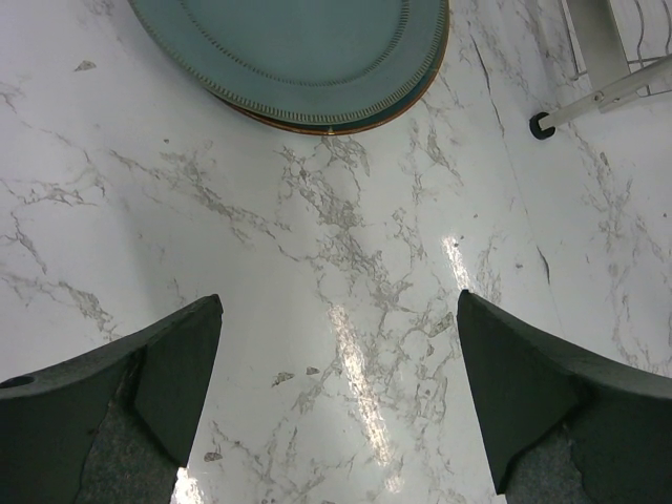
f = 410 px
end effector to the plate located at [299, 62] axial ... 0.19 m
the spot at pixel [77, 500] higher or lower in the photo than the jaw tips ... lower
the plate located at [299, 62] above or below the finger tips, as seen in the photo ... above
